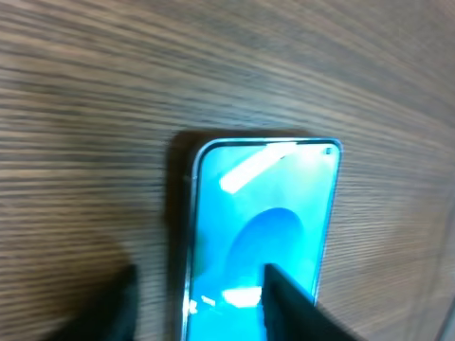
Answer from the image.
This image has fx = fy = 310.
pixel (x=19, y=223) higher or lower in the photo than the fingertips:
Higher.
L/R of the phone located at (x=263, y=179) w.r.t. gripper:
Right.
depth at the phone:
10.2 cm.
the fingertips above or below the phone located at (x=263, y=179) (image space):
Below.
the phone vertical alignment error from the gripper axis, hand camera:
2.5 cm up.
